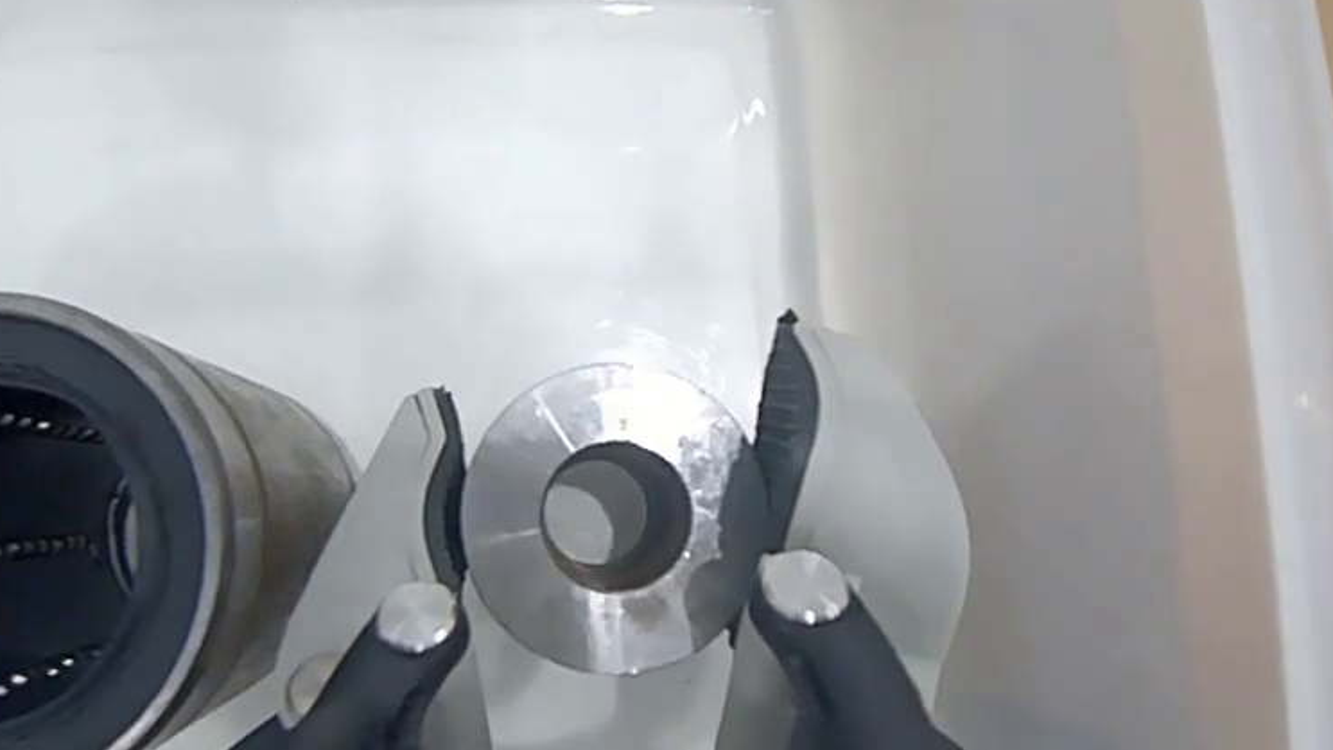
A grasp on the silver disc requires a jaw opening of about 3.7 cm.
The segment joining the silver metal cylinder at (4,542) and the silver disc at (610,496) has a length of 8.1 cm.
